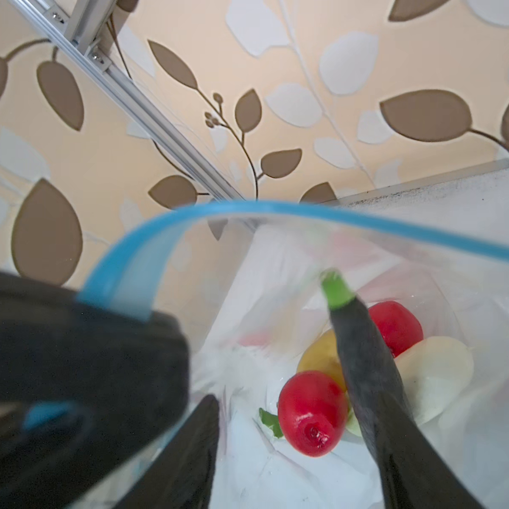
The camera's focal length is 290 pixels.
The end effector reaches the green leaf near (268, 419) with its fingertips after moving 3.3 centimetres left, 25.3 centimetres down and 16.6 centimetres forward.
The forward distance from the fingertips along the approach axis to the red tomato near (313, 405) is 9.5 centimetres.
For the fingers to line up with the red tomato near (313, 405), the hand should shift 1.6 centimetres right.
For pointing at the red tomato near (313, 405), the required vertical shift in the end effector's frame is down.
